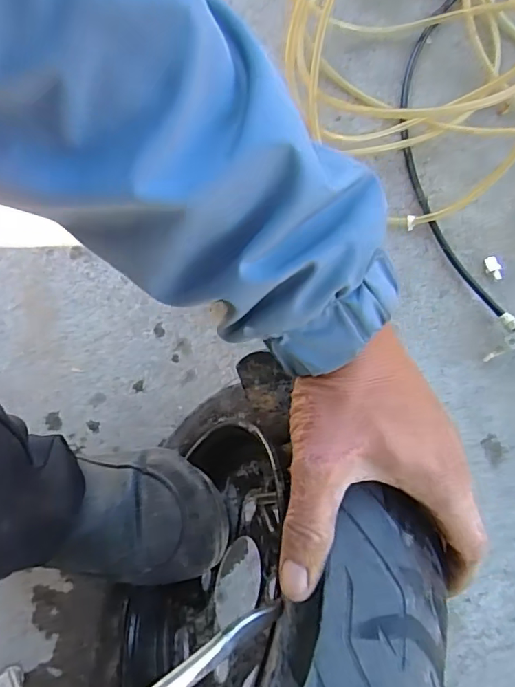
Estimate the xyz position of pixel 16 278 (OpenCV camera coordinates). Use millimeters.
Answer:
(-269, -73, 554)

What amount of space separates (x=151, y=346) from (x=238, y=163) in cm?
38.9

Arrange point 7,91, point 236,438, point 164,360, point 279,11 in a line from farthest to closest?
1. point 279,11
2. point 164,360
3. point 236,438
4. point 7,91

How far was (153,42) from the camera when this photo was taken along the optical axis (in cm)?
16.4

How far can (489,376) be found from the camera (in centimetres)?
54.0

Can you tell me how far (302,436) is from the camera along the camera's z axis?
245 mm

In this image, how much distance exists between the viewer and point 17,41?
157 mm

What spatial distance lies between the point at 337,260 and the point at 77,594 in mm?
473

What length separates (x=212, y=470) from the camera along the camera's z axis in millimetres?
432

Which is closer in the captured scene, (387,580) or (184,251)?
(184,251)

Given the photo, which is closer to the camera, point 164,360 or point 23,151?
point 23,151

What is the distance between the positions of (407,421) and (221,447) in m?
0.21

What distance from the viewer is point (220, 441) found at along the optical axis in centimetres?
42.2

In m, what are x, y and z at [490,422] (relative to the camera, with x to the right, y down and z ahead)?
(0.243, 0.081, 0.531)

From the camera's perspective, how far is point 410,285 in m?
0.55

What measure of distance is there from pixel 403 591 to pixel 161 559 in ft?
0.75

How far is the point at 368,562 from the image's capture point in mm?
243

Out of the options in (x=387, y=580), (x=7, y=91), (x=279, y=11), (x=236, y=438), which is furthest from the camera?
(x=279, y=11)

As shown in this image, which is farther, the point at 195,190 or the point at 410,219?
the point at 410,219

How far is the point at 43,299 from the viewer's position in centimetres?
55.3

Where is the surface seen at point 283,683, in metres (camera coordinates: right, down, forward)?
(0.012, 0.152, 0.240)

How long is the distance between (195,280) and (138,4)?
103 mm

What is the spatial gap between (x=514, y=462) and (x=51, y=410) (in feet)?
1.59
